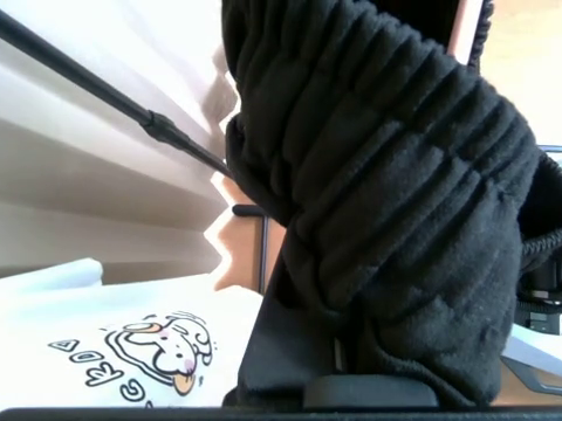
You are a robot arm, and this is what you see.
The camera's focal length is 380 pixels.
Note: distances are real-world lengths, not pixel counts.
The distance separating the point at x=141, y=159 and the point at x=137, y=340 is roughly 49.0 centimetres.
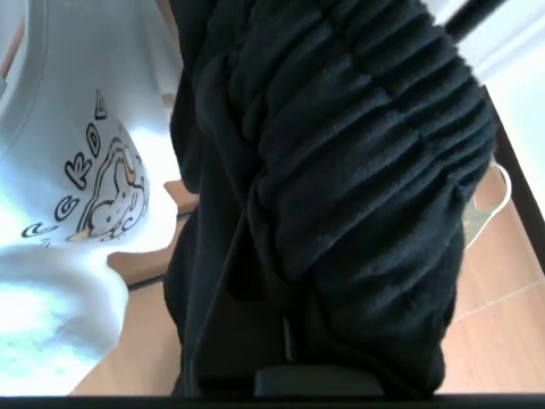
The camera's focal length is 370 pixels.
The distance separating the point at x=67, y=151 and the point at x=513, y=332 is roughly 152.5 centimetres.
